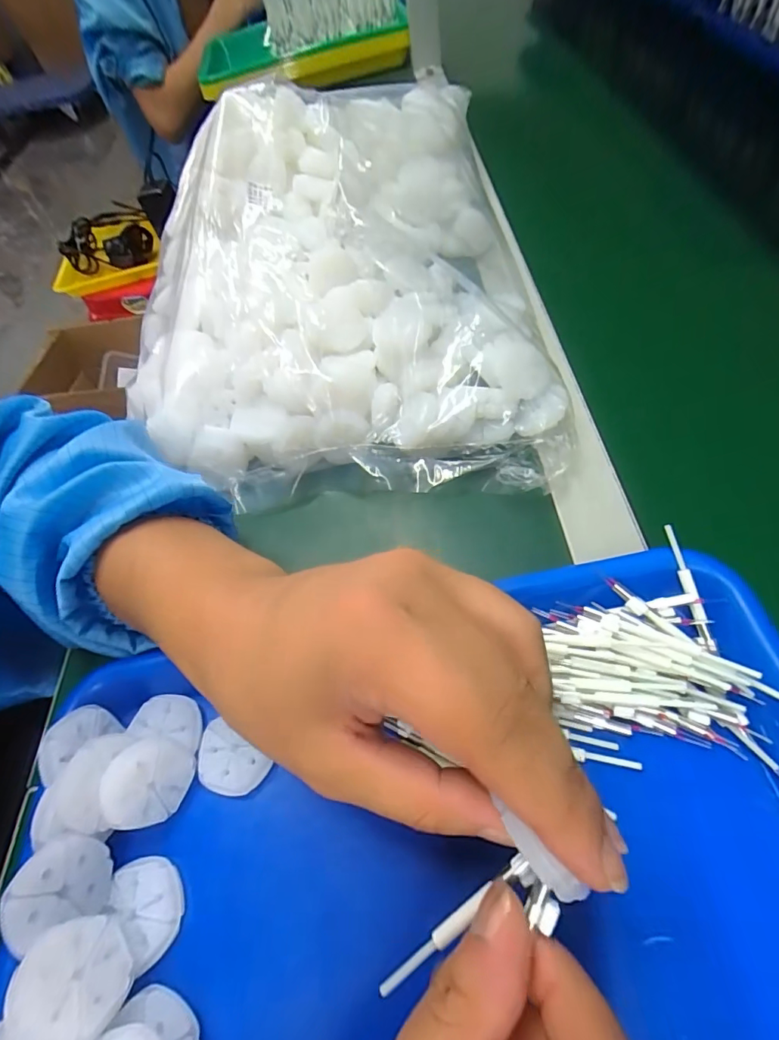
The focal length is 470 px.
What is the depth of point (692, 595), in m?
0.214
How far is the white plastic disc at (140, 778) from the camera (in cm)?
21.1
